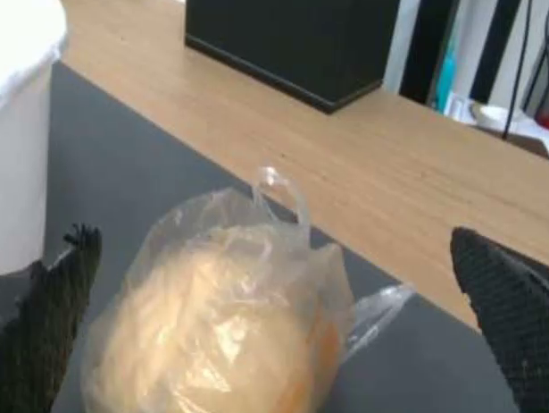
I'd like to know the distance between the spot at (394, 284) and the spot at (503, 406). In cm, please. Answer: roughly 7.2 centimetres
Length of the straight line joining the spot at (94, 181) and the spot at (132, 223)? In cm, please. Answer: roughly 4.5 centimetres
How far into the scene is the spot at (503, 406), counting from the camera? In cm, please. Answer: roughly 20.3 centimetres
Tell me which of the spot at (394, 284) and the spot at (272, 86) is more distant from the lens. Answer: the spot at (272, 86)
